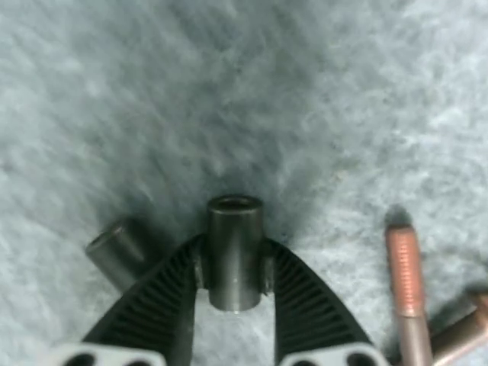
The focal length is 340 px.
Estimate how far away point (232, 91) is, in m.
0.10
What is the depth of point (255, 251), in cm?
10.4
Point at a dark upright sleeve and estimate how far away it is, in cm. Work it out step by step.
Pixel: (234, 228)
Edges: (229, 310), (238, 194)
Size in the image = √((238 - 229)² + (310 - 194)²) = 116 px
Real size ≈ 3.6 cm
Distance from the camera = focal length · real size / size in the image = 340 · 3.6 / 116 = 10.6 cm
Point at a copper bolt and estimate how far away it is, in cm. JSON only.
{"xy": [403, 274], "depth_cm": 11.1}
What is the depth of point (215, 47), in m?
0.10
